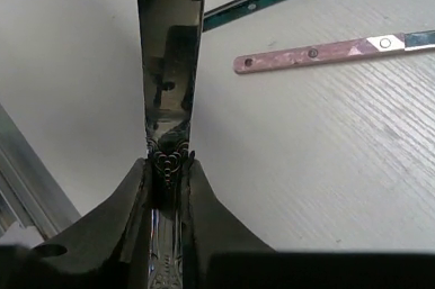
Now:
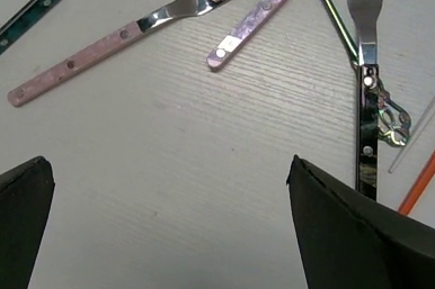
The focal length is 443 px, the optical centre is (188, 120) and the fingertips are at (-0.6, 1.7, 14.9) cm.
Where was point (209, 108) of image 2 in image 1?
out of view
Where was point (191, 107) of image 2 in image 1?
[427, 149]
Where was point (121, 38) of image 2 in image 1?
[378, 46]
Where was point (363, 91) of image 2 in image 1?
out of view
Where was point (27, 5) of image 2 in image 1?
out of view
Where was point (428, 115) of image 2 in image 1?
out of view
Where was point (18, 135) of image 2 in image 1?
[227, 103]
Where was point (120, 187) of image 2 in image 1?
[311, 198]
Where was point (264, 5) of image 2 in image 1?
out of view
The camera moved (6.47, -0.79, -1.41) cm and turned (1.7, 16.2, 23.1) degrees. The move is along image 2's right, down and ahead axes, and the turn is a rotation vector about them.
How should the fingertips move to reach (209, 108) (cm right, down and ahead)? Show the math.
Match in image 1: out of view, so can't triangulate
Depth by eye ≈ 31.9 cm
Right of the camera = (x - centre x) · depth / focal length = (209 - 188) · 31.9 / 443 = 1.5 cm
Down from the camera = (y - centre y) · depth / focal length = (108 - 120) · 31.9 / 443 = -0.9 cm
From the fingertips = (right, down, depth) - fingertips = (1.5, -0.9, 31.9) - (-0.6, 1.7, 14.9) = (2.1, -2.6, 17.0) cm
If I closed now, would that point be between the fingertips? no
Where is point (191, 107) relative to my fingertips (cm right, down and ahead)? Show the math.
Match in image 1: (427, 149)
Lens distortion: small
Corrected for the turn = (427, 149) rotated by (-1.7, -16.2, -23.1) degrees = (282, 95)
Parallax in x = 282 - 191 = 91 px
Pixels from centre = 282 - 188 = 94 px
Depth = (focal length · move right - pixels from centre · move ahead) / parallax = (443 · 6.47 - 94 · (-1.41)) / 91 = (2866.21 - (-132.54)) / 91 = 2998.75 / 91 = 33.0 cm
Right of the camera = (x - centre x) · depth / focal length = (191 - 188) · 33.0 / 443 = 0.2 cm
Down from the camera = (y - centre y) · depth / focal length = (107 - 120) · 33.0 / 443 = -1.0 cm
From the fingertips = (right, down, depth) - fingertips = (0.2, -1.0, 33.0) - (-0.6, 1.7, 14.9) = (0.8, -2.7, 18.1) cm
If I closed now, would that point be between the fingertips? no
